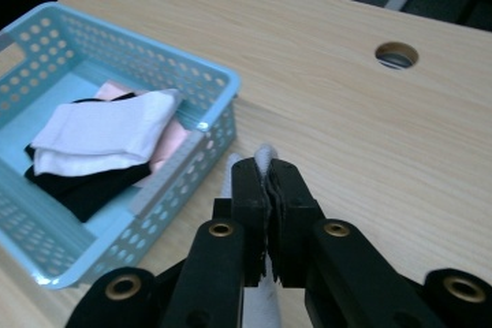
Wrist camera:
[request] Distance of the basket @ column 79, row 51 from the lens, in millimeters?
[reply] 402
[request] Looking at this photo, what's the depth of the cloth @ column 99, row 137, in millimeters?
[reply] 300
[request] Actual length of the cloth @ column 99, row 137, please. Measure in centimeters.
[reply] 12.7
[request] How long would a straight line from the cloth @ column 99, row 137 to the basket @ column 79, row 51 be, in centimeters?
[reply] 17.8
